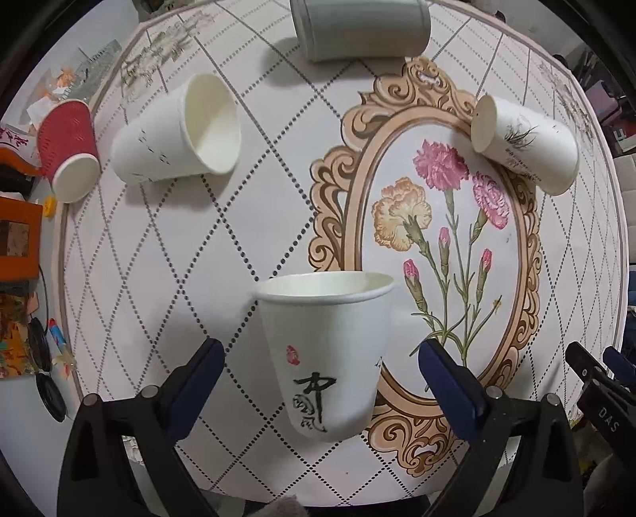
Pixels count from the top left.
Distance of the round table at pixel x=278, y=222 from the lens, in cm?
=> 16.3 centimetres
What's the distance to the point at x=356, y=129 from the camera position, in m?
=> 0.162 metres
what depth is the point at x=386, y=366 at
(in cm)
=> 16.1 centimetres
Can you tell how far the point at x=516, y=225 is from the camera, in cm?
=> 15.9 centimetres
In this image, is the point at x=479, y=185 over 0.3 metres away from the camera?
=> Nope
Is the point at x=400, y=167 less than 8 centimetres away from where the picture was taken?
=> Nope
